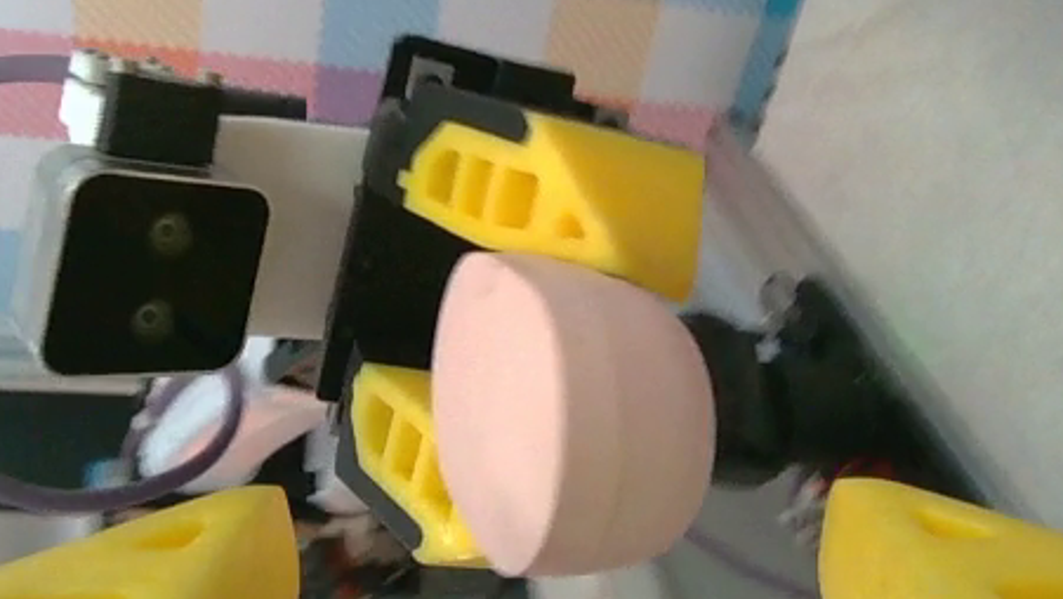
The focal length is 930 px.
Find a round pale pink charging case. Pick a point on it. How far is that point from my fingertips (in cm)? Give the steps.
Where the fingertips would meet: pixel (555, 532), depth ≈ 9.3 cm
Round pale pink charging case: pixel (569, 380), depth ≈ 11.1 cm
Forward = object depth − fingertip depth = 11.1 − 9.3 = 1.8 cm
Right of the fingertips ≈ 0.2 cm
Down from the fingertips ≈ -1.1 cm
Distance = √(forward² + right² + down²) = √(1.8² + 0.2² + (-1.1)²) = 2.1 cm
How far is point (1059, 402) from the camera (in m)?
0.416
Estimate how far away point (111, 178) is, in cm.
17.2
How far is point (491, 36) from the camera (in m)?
0.728
